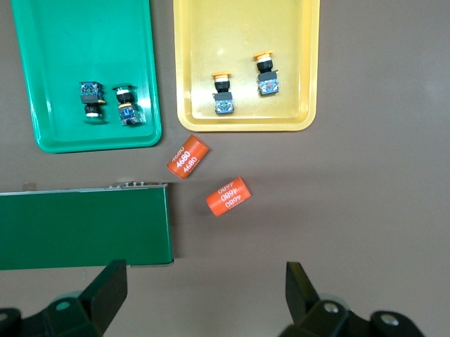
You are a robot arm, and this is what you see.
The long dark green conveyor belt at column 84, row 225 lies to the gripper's left.
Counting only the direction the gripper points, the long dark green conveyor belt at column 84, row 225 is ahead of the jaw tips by 339 millimeters.
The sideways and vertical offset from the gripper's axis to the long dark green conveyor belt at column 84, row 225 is 253 millimeters to the left and 84 millimeters down.
